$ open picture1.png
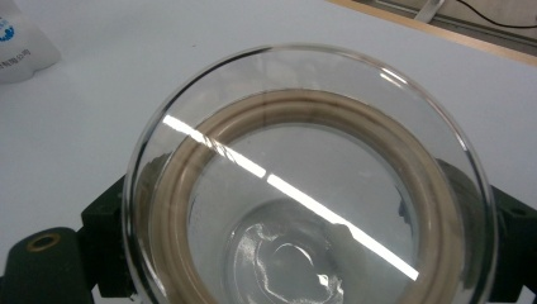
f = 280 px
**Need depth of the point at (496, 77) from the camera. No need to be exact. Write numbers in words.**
twenty-two centimetres

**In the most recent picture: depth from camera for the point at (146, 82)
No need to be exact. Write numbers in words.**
twenty-three centimetres

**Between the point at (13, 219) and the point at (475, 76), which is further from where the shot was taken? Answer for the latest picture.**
the point at (475, 76)

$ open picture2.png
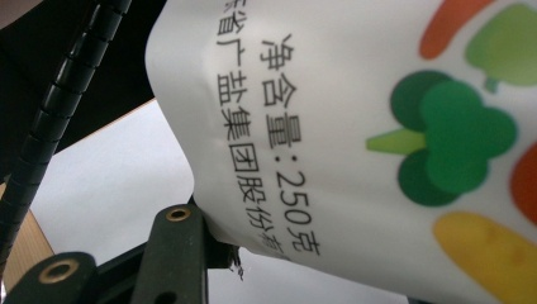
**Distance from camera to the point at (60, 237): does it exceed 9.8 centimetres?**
yes

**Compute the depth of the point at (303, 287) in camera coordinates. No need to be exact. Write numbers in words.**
sixteen centimetres

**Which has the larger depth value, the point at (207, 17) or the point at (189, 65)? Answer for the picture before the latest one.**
the point at (207, 17)

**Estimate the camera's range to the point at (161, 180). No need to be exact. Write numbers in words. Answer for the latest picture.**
twenty-six centimetres

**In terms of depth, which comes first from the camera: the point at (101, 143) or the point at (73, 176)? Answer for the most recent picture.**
the point at (73, 176)

